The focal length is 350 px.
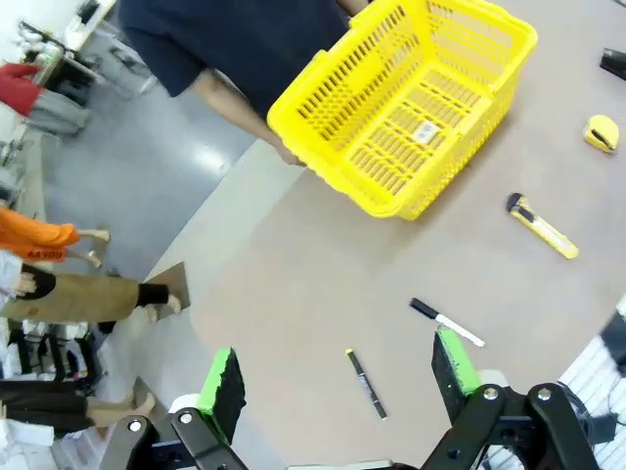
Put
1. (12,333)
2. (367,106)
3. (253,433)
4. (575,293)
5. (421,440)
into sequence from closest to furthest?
(575,293)
(421,440)
(367,106)
(253,433)
(12,333)

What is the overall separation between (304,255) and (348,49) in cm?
36.7

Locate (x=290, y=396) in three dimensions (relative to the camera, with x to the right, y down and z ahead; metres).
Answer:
(-0.039, 0.285, 0.601)

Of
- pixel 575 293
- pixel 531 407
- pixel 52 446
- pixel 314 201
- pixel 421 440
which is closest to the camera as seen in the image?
pixel 531 407

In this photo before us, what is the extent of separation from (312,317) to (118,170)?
9.022 ft

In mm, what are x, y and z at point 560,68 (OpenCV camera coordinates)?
(468, -322, 492)

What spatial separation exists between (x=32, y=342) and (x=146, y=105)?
217.7 centimetres

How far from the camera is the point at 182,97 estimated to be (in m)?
2.516

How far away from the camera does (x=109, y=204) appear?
2640 millimetres

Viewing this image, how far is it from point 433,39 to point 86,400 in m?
2.018

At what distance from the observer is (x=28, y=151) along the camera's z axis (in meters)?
3.618

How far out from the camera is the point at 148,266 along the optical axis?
221.5 cm

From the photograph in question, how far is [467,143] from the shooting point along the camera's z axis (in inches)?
17.05

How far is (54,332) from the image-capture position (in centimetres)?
207.3

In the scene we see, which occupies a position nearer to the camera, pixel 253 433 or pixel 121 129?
pixel 253 433

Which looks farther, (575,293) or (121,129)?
(121,129)

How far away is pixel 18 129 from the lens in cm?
320.8

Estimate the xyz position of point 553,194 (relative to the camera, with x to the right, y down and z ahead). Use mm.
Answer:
(386, -72, 473)

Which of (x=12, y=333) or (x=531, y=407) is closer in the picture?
(x=531, y=407)

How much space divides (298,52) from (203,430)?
0.723 metres

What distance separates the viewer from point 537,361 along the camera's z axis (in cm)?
43.5

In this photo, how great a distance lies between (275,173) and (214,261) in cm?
59.7

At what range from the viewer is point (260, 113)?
0.815 meters
